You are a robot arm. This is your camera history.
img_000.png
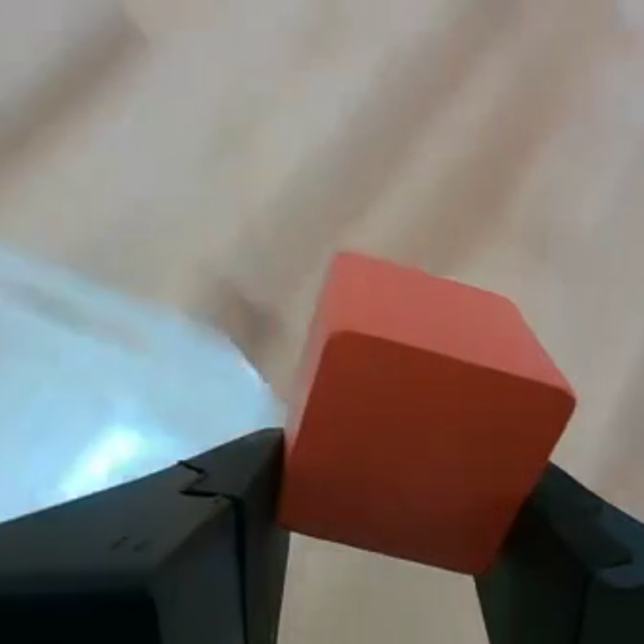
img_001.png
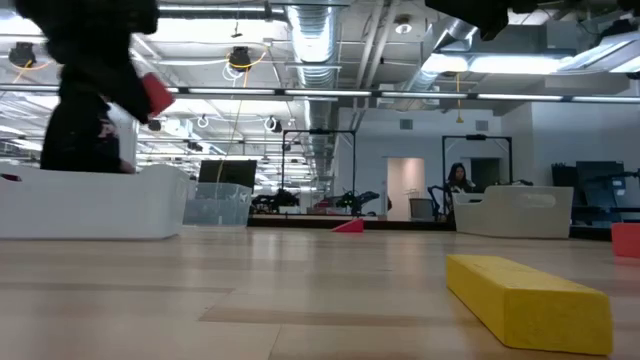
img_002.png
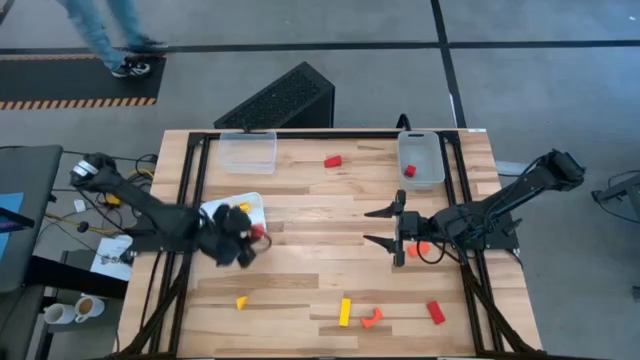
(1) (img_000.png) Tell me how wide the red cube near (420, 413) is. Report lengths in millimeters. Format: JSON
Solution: {"answer_mm": 30}
